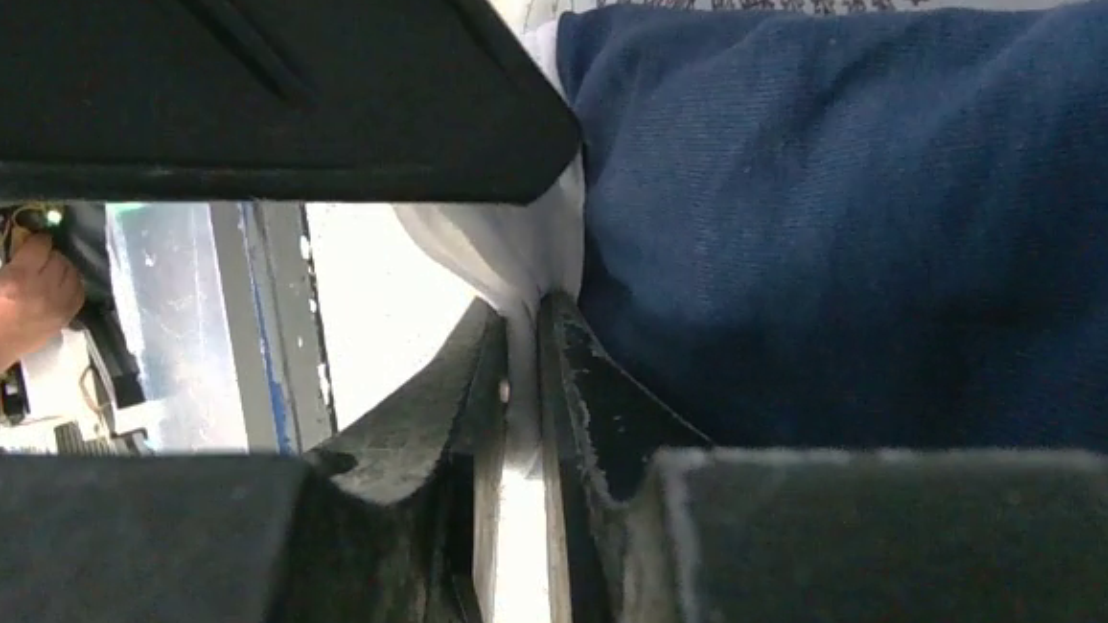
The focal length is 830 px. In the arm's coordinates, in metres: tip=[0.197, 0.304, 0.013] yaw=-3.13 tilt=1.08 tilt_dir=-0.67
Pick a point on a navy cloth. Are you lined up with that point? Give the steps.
Navy cloth: pixel (959, 223)
Where the gripper would land if lowered straight down: (568, 298)
Gap right in the image ≈ 0.078 m
Gap up in the image ≈ 0.036 m
Image right, in the arm's axes = (cos(yaw), sin(yaw)) = (cos(-3.13), sin(-3.13)) = (-1.000, -0.012)
Image up, in the arm's axes = (-sin(yaw), cos(yaw)) = (0.012, -1.000)
Move = gap right × image right + gap up × image up = 0.078 × (-1.000, -0.012) + 0.036 × (0.012, -1.000) = (-0.078, -0.037) m
New position = tip + move = (0.197, 0.304) + (-0.078, -0.037) = (0.119, 0.267) m
Length of the move = √((-0.078)² + (-0.037)²) = 0.086 m
Lined up (within 0.02 m)? 0.086 ≥ 0.02, so no
